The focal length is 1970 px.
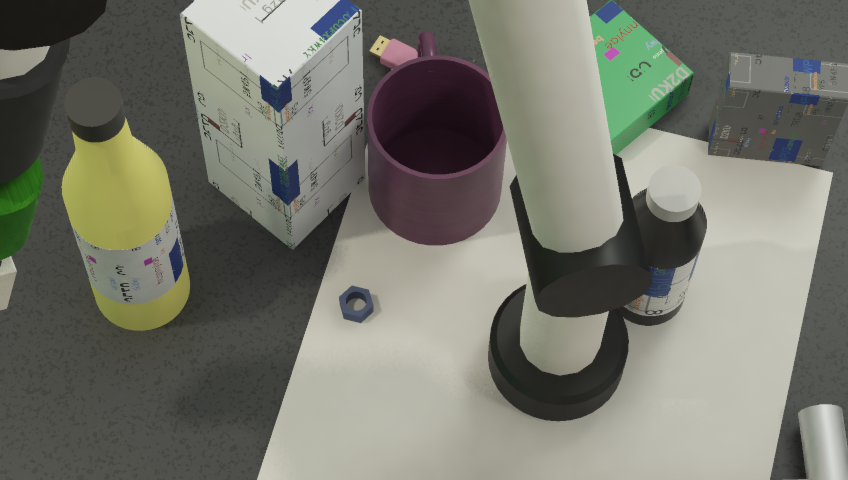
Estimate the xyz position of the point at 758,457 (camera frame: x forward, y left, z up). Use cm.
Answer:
(119.4, -20.3, -13.2)

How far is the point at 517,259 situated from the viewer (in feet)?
4.100

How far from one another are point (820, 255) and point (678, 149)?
115 mm

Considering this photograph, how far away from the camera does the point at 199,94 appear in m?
1.163

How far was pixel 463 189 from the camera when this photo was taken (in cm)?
119.0

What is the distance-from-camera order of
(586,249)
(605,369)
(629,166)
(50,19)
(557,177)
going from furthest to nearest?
1. (629,166)
2. (605,369)
3. (586,249)
4. (557,177)
5. (50,19)

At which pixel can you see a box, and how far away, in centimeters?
[279, 105], 108.6 centimeters

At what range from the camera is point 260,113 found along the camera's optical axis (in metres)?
1.114

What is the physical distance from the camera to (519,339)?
1187 mm

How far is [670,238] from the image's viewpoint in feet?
3.720

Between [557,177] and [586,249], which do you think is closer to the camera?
[557,177]

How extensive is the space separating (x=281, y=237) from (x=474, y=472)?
0.195 m

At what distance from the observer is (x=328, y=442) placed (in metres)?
1.193

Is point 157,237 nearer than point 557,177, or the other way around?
point 557,177

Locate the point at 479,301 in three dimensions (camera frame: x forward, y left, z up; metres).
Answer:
(1.236, -0.035, -0.039)

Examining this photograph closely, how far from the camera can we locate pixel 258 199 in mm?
1225

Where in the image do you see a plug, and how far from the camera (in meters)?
(392, 52), 1.305 meters

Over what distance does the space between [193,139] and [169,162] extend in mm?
23

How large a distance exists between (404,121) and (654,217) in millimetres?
209
